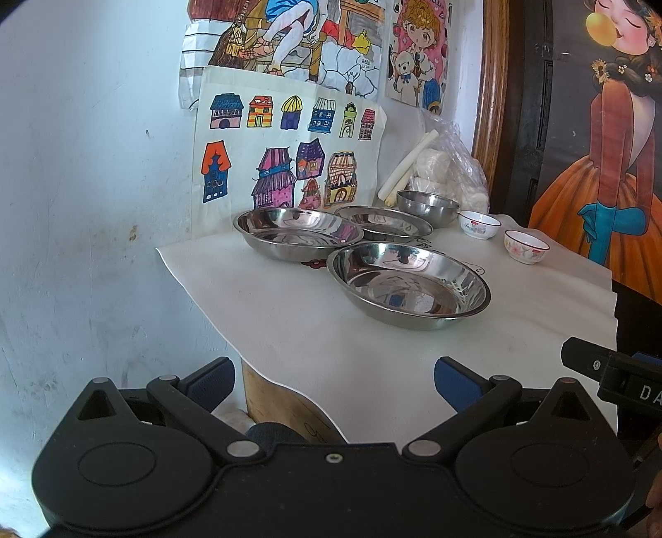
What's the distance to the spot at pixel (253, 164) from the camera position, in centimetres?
~41.1 cm
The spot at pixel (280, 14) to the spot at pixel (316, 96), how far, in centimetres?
~15.3 cm
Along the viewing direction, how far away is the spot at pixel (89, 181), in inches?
~10.2 in
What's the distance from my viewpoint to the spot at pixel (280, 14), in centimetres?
~32.1 cm
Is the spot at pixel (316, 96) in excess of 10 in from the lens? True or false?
true
